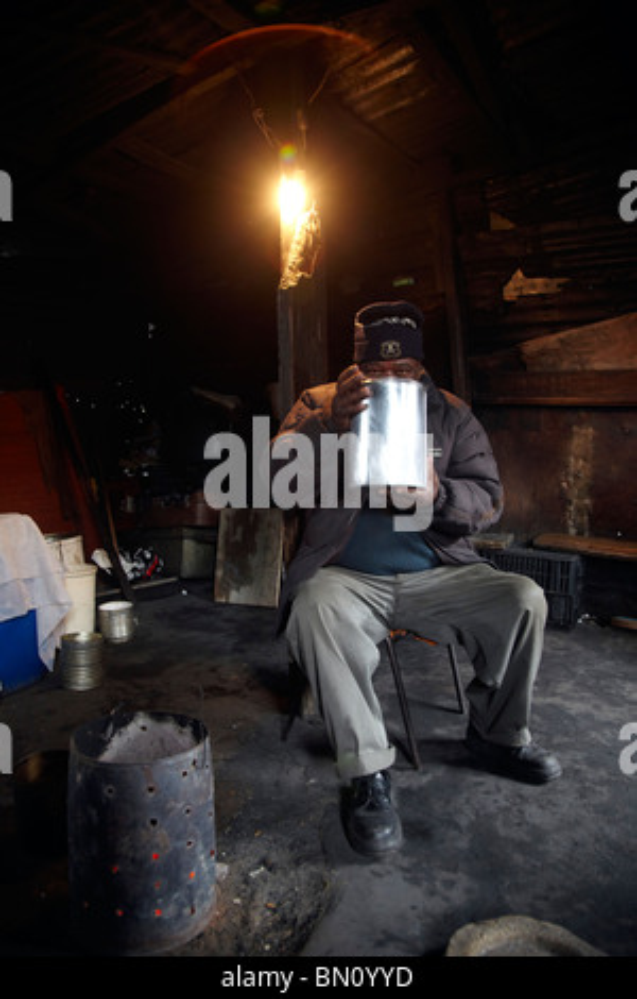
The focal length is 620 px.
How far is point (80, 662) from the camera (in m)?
4.074
